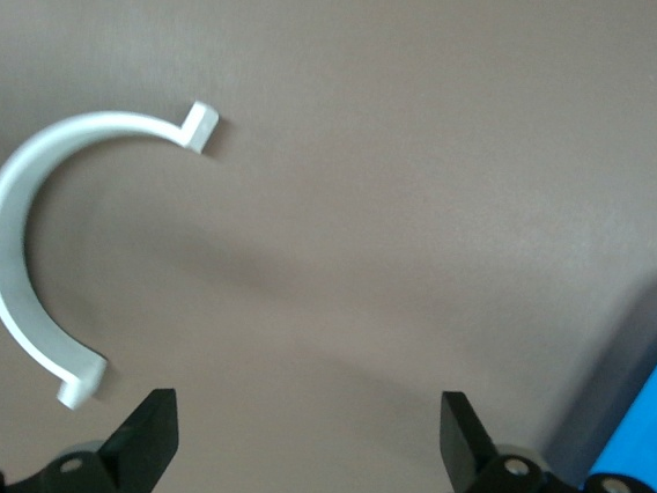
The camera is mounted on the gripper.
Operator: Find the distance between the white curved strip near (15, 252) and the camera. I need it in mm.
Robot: Approximately 276 millimetres
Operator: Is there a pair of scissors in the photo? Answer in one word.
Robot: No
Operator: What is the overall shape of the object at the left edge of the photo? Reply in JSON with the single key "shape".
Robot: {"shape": "C-shaped arc"}
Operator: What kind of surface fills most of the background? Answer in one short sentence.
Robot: It is a plain, smooth, greyish-beige surface.
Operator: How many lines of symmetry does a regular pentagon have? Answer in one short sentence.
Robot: A regular pentagon has five lines of symmetry.
